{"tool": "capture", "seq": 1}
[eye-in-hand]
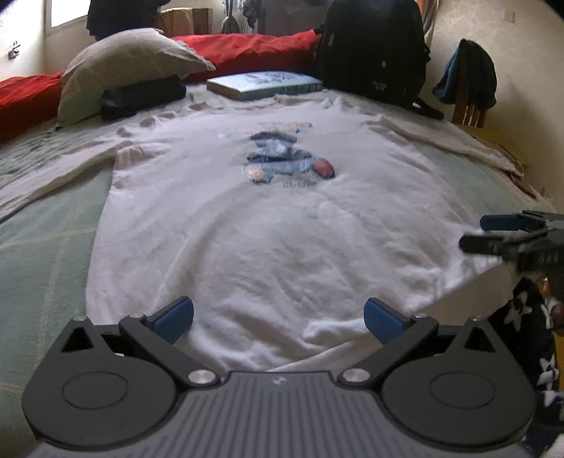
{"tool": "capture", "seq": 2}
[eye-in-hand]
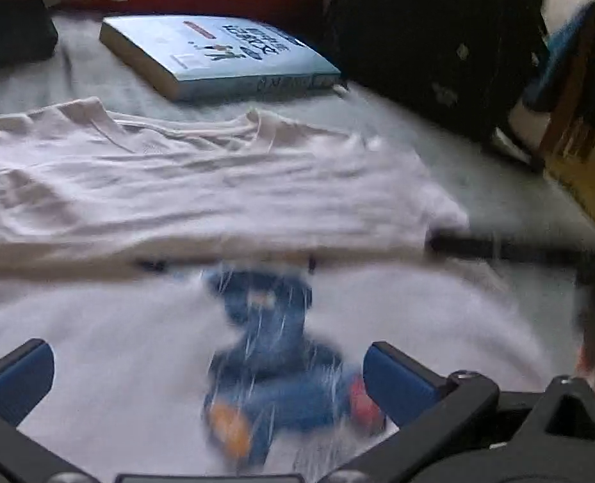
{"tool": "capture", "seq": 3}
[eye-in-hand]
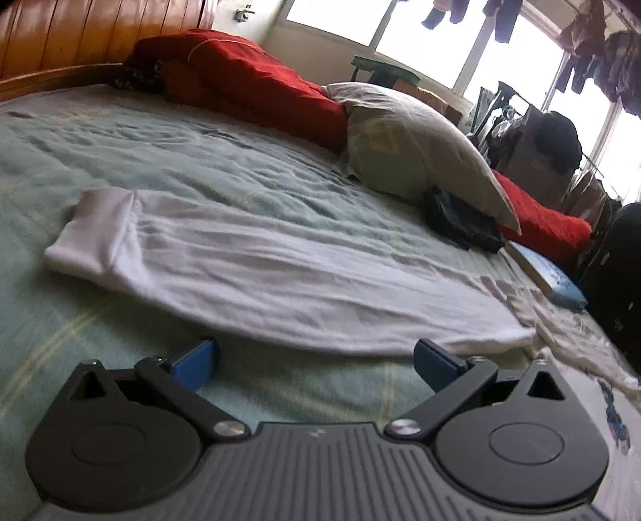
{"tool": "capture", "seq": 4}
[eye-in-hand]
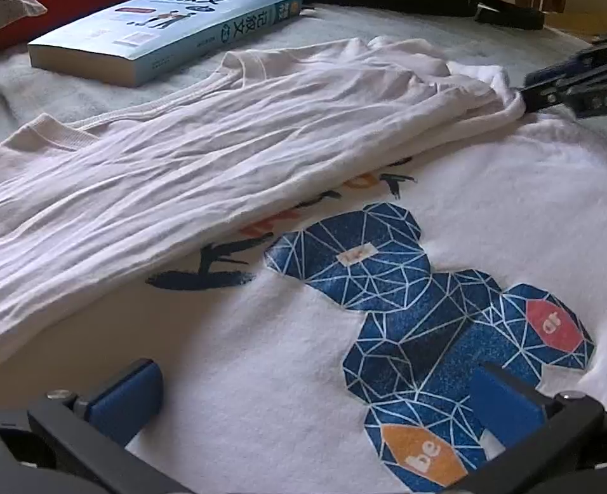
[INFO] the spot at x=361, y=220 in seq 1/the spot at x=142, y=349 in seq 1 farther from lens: the spot at x=361, y=220 in seq 1
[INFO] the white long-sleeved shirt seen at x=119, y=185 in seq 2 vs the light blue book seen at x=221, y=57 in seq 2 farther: the light blue book
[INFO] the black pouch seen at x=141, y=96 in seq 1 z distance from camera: 47.8cm
